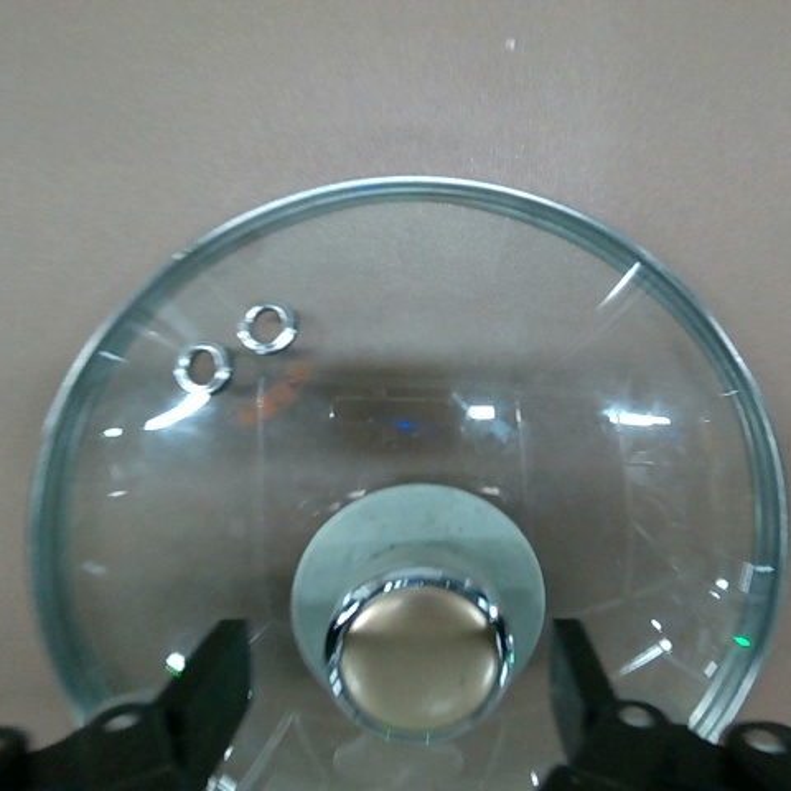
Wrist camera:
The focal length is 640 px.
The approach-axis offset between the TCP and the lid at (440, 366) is 4.0 centimetres.
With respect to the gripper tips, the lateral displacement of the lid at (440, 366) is 1.0 centimetres right.
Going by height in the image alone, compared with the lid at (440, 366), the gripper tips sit lower.
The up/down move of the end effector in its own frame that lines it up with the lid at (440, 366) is 7.0 centimetres up.
